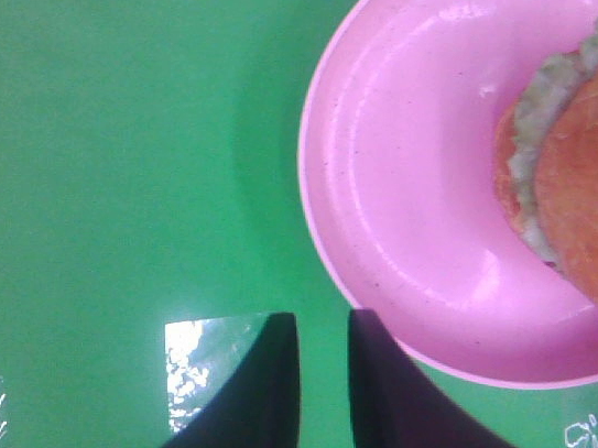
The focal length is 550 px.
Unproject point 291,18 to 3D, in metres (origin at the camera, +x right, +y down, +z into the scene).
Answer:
(-0.004, -0.101, 0.269)

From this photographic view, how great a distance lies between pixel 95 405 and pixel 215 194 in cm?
12.5

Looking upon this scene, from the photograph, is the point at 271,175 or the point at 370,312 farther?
the point at 271,175

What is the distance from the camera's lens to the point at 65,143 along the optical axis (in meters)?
0.278

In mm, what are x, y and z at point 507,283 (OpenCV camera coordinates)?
(106, 30, 281)

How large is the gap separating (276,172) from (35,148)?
0.120m

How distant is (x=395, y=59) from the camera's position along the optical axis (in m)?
0.273

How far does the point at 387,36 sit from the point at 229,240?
5.08 inches

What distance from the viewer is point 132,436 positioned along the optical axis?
293 millimetres

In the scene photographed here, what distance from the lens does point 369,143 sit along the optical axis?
0.278m

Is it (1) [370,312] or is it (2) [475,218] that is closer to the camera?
(1) [370,312]

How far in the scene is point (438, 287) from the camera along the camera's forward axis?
27.9 centimetres

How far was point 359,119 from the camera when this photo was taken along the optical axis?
10.89 inches

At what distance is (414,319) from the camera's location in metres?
0.274

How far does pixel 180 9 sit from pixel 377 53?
0.326 ft

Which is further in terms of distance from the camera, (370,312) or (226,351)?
(226,351)

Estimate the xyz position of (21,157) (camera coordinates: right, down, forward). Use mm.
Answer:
(-137, -33, 278)

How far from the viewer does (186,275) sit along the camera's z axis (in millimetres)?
286

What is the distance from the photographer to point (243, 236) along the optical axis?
0.284 m

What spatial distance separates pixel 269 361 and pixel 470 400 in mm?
228

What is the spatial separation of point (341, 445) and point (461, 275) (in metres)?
0.110
